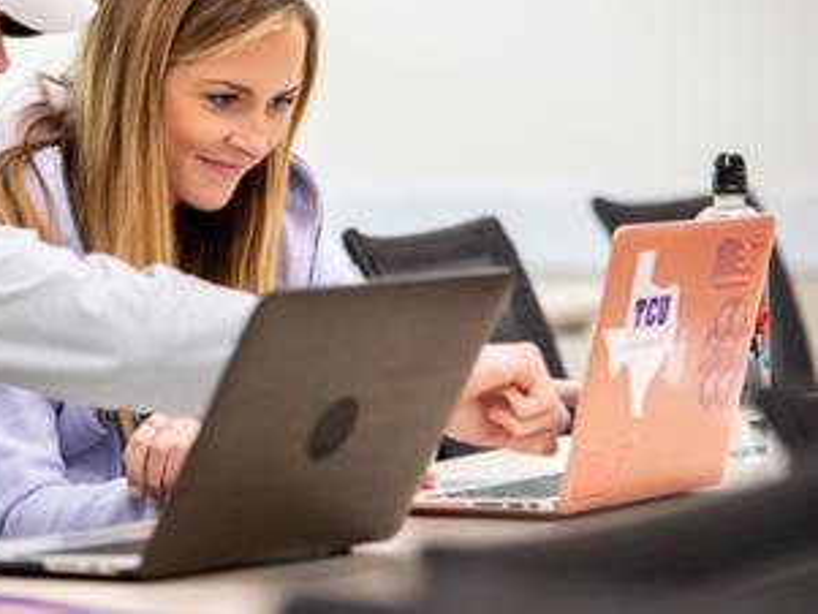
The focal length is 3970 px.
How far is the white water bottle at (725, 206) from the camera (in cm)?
489.6
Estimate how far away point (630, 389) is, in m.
3.858
